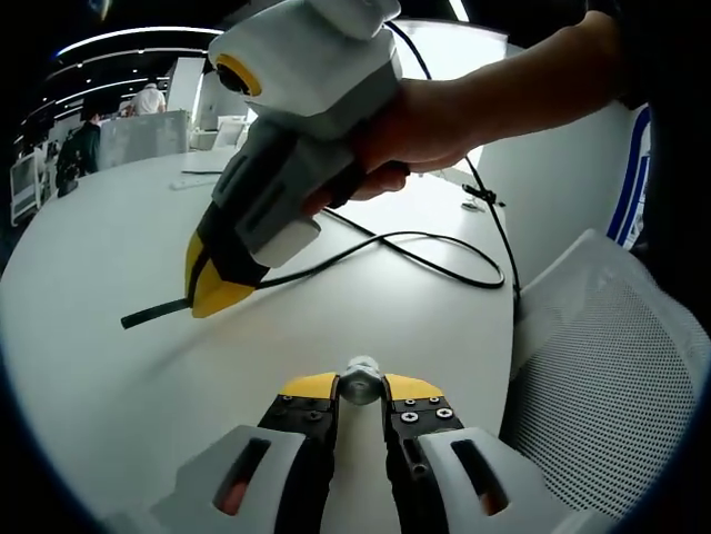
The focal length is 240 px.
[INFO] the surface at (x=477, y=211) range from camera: 0.851 meters
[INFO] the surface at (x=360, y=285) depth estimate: 0.230 meters
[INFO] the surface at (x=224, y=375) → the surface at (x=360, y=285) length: 0.150 meters
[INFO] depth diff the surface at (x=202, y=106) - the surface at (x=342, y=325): 4.041 meters
